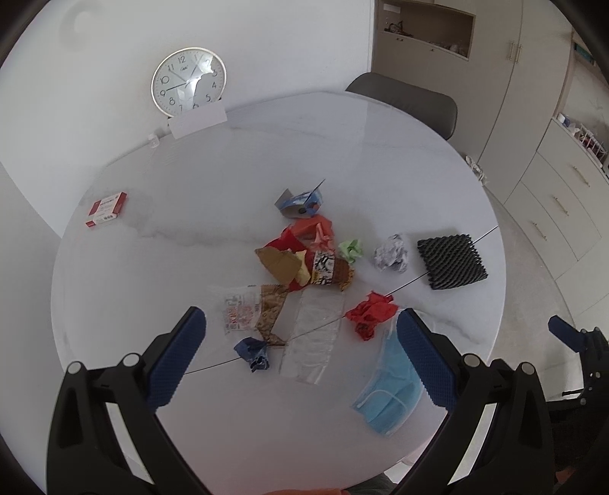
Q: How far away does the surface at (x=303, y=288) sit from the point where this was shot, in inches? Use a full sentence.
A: The estimated depth of the surface at (x=303, y=288) from the camera is 13.8 inches.
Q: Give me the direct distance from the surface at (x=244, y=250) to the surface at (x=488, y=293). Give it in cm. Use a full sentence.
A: Taking depth into account, the surface at (x=244, y=250) and the surface at (x=488, y=293) are 45.3 centimetres apart.
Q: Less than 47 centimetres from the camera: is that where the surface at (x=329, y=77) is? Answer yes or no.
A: No.
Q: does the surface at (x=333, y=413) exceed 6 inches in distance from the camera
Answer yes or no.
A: Yes.
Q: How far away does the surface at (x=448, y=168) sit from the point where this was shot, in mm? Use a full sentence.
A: In camera coordinates, the surface at (x=448, y=168) has a depth of 504 millimetres.
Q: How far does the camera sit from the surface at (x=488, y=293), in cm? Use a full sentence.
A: The depth of the surface at (x=488, y=293) is 32.1 centimetres.
